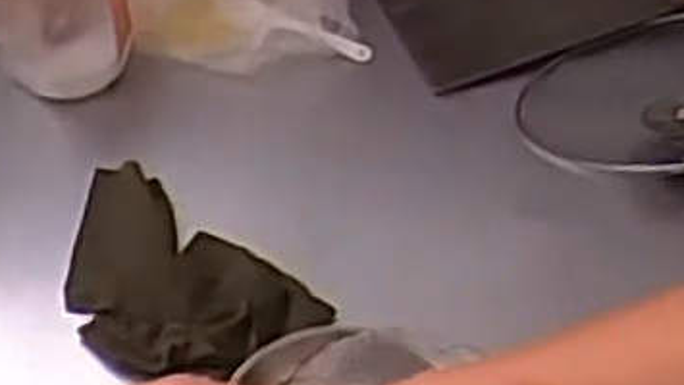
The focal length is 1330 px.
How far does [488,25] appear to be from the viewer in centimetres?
99.5

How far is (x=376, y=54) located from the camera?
984mm

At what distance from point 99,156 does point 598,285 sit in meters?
0.355

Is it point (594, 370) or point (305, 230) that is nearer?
point (594, 370)

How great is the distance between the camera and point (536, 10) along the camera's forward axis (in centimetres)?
99.3

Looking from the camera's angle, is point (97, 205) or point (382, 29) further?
point (382, 29)

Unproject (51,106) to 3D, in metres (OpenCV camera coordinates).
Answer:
(-0.210, -0.062, 0.970)

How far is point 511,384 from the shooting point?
539 millimetres

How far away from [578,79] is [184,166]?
29.9cm

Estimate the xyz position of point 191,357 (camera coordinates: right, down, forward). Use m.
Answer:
(-0.091, 0.099, 0.797)

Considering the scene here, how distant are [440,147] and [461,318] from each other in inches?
5.46

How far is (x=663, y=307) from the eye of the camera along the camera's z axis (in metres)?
0.546

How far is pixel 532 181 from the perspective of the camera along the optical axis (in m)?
0.920

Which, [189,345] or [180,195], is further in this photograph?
[180,195]

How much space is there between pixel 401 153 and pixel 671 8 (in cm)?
23.3

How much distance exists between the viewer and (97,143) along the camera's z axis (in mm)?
944

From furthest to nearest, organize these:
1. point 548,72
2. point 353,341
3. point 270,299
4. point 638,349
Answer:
point 548,72 → point 270,299 → point 353,341 → point 638,349

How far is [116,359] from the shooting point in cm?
81.3

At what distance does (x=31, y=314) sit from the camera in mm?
848

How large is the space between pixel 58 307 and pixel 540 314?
31.2 centimetres

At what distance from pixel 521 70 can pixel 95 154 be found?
0.312 m

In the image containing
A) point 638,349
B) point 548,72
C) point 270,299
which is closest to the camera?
point 638,349

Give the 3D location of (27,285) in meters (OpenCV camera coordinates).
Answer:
(-0.204, 0.061, 0.865)
